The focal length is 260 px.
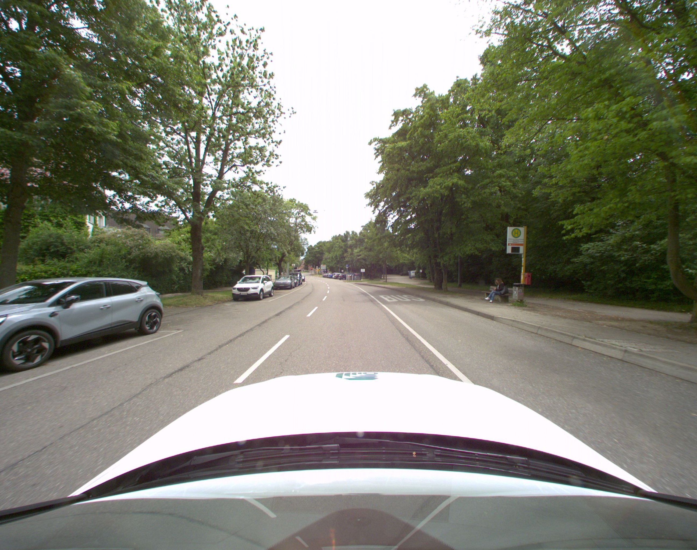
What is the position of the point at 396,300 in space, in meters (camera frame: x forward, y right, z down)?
(14.85, 2.44, 1.54)

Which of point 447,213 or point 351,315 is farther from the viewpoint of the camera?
point 447,213

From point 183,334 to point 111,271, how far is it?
10.3 meters

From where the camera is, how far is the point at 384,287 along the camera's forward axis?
89.9 ft

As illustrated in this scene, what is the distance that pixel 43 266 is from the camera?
13.8m

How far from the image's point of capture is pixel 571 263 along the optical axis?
53.1 feet

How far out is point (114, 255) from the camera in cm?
1443

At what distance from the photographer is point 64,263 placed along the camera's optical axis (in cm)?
1254

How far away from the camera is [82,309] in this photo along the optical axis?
17.7 ft

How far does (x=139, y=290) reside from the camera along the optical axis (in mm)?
7016

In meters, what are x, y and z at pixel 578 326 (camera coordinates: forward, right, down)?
(6.44, 5.54, 1.31)

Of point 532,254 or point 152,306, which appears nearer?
point 152,306

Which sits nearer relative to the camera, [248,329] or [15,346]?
[15,346]

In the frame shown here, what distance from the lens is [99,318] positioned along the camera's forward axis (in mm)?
5756

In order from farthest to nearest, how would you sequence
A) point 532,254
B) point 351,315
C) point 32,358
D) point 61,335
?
point 532,254 → point 351,315 → point 61,335 → point 32,358

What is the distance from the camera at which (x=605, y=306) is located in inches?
448

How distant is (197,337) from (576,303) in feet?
51.2

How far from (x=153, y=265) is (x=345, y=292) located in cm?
1382

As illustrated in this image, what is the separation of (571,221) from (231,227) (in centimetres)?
1987

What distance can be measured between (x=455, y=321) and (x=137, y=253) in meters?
17.5

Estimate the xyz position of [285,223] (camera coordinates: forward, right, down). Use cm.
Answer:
(2275, -589, -433)

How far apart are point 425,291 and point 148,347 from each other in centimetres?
1790

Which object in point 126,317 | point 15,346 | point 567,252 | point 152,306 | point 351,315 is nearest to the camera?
point 15,346
